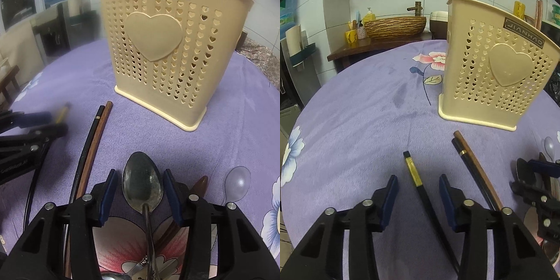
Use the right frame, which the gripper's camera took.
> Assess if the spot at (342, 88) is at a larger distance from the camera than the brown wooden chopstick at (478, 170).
yes
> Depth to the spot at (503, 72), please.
108 mm
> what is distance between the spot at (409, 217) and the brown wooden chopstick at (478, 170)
86 mm
